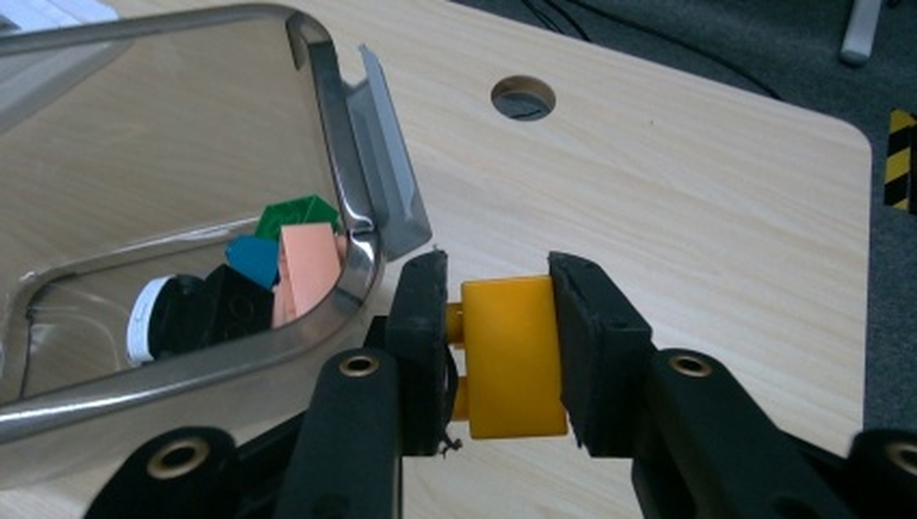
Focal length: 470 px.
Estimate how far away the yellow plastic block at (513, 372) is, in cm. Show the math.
Real span ≈ 3.0 cm
Edge pixels: (508, 280), (518, 436)
Apparent span = √((518 - 508)² + (436 - 280)²) = 156 px
Depth = focal length × real span / apparent span = 470 × 3.0 / 156 = 9.0 cm
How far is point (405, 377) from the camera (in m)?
0.076
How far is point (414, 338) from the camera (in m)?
0.075
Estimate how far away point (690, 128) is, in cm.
34.8
